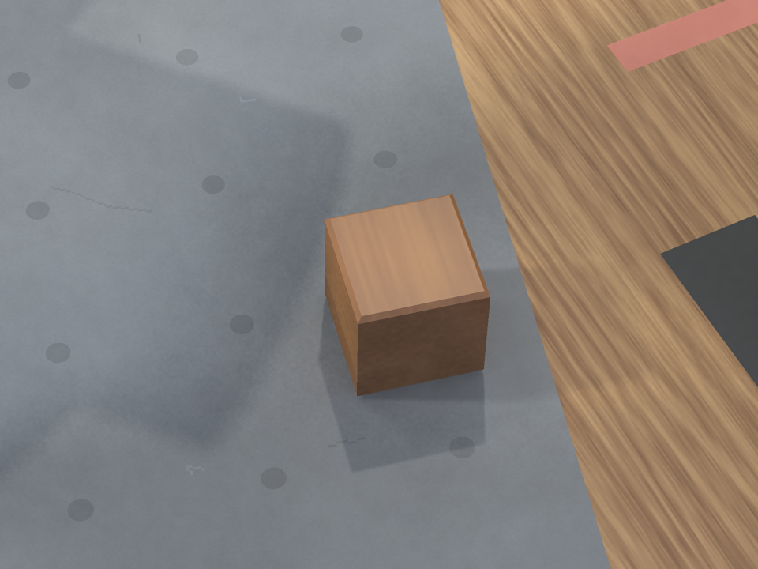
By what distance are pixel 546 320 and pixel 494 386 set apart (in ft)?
0.087

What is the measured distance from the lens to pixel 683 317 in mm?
607

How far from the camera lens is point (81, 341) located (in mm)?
599

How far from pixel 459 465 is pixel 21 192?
0.150 m

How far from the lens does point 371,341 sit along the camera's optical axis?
0.569 m

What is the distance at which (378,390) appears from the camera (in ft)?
1.929

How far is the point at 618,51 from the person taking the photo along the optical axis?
2.183 ft

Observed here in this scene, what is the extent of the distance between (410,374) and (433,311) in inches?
1.05

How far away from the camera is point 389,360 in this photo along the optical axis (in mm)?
579

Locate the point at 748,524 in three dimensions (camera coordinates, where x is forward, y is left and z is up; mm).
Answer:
(568, -94, -61)

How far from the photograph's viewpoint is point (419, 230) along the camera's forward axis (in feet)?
1.899

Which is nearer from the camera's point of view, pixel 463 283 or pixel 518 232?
pixel 463 283

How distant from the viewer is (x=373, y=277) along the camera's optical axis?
0.569 meters

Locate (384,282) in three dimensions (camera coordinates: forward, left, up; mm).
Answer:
(568, -1, 1)

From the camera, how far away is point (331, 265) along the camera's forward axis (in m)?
0.586

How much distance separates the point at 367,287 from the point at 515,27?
136 mm

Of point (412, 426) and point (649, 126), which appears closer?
point (412, 426)

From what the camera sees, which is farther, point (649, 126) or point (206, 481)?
point (649, 126)

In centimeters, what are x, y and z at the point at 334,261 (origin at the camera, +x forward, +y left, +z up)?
(58.0, 1.2, 0.6)

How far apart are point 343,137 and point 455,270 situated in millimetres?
87

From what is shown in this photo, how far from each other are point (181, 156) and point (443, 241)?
0.098 metres
